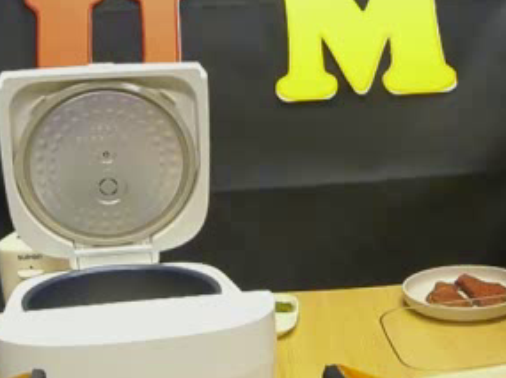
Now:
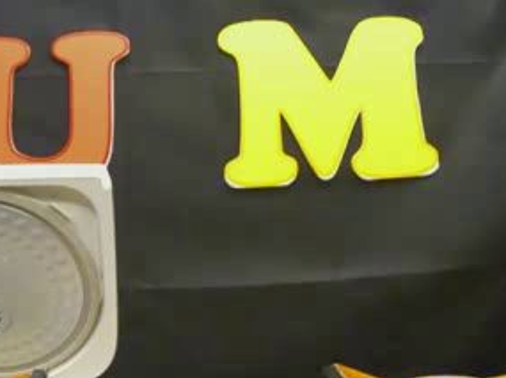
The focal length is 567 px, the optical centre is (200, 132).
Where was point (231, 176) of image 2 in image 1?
[282, 91]
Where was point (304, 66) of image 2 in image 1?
[340, 0]
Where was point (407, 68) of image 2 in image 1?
[428, 1]
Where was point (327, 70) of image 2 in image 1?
[360, 2]
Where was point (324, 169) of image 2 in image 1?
[359, 85]
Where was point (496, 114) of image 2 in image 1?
[505, 41]
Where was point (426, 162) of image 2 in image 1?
[447, 80]
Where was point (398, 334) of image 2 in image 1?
[427, 228]
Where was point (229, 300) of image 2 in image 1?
[283, 199]
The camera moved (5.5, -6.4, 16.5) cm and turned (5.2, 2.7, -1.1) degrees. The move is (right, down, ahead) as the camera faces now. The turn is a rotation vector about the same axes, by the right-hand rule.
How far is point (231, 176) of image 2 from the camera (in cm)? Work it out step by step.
In image 1: (282, 91)
Lens distortion: too large to triangulate
Depth by eye ≈ 88.8 cm
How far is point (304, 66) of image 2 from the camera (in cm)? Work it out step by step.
In image 1: (340, 0)
Lens distortion: too large to triangulate
Depth by eye ≈ 91.0 cm
